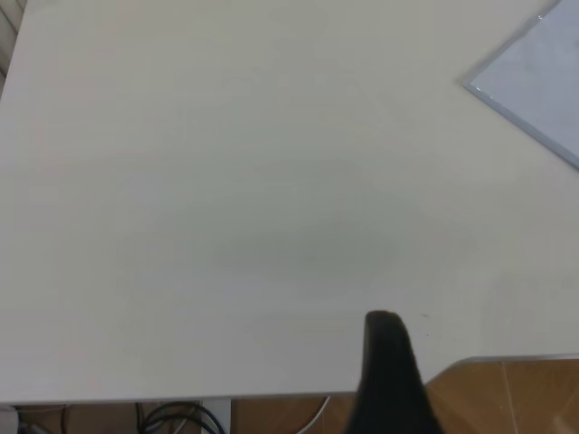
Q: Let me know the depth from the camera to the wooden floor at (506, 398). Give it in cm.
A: Approximately 123.2 centimetres.
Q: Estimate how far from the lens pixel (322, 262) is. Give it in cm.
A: 50.4 centimetres or so.
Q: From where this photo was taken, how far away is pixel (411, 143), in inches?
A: 22.0 inches, roughly.
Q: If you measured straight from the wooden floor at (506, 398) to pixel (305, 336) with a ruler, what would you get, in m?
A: Around 0.931 metres, point to point.
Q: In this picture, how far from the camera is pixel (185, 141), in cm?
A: About 56.4 centimetres.
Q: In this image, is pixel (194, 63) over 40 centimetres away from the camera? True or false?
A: true
